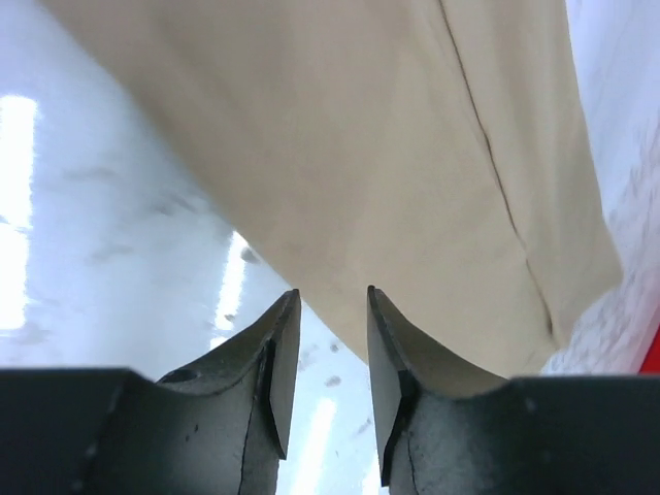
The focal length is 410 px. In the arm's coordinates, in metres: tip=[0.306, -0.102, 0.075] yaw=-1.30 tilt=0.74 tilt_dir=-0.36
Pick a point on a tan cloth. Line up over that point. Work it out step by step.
Tan cloth: at (395, 144)
Where the gripper would land: (270, 251)
Gap right in the image ~ 0.072 m
Gap up in the image ~ 0.051 m
Image right, in the arm's axes = (cos(yaw), sin(yaw)) = (cos(-1.30), sin(-1.30)) = (0.267, -0.964)
Image up, in the arm's axes = (-sin(yaw), cos(yaw)) = (0.964, 0.267)
Move = gap right * image right + gap up * image up = 0.072 * (0.267, -0.964) + 0.051 * (0.964, 0.267) = (0.068, -0.056) m
New position = tip + move = (0.306, -0.102) + (0.068, -0.056) = (0.374, -0.158) m
Distance to move = sqrt(0.068**2 + (-0.056)**2) = 0.088 m
Lined up already (within 0.02 m)? 0.088 >= 0.02, so no
